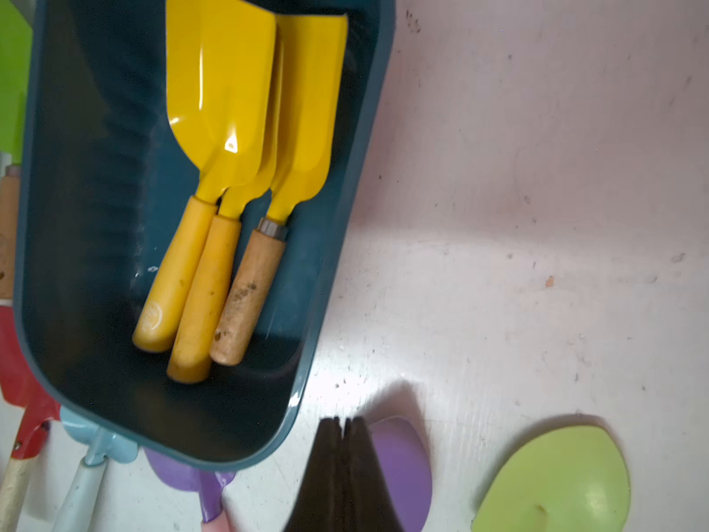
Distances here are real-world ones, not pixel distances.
The distance separating point (x=247, y=248) and point (x=421, y=231) is roughly 10.6 cm.
The picture puts point (x=161, y=274) at a depth of 18.7 cm.
The z-distance from the camera to point (x=423, y=330) is 18.9 cm.
Looking through the camera, point (x=685, y=434) is about 17.4 cm away.
The camera sees point (x=454, y=313) at a depth of 18.5 cm.
Relative to the camera, point (x=247, y=248) sits at a depth of 17.7 cm.
The distance from the camera to point (x=421, y=231) is 18.2 cm.
